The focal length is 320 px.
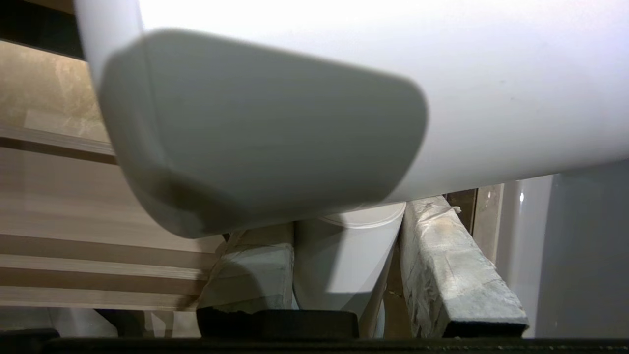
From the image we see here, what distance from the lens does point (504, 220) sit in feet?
1.437

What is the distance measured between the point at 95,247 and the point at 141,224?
79mm

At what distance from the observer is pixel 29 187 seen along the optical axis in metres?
0.523

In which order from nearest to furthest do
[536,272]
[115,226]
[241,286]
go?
[241,286], [536,272], [115,226]

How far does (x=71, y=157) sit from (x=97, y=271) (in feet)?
0.675

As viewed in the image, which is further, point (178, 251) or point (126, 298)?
point (178, 251)

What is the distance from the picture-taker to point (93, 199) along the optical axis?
55.2cm

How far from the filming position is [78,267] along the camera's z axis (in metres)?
0.488

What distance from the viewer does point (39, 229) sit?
1.733 ft

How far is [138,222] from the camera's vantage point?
57.5 centimetres

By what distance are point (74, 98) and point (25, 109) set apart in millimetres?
99

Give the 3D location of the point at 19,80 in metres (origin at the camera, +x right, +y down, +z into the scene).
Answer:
(-0.678, -0.222, 0.722)

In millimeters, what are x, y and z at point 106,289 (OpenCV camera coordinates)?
(-304, 163, 457)

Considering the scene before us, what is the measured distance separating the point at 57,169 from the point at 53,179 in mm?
18

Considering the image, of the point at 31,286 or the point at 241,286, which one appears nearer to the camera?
the point at 241,286

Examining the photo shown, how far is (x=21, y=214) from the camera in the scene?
520mm

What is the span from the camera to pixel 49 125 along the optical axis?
28.68 inches
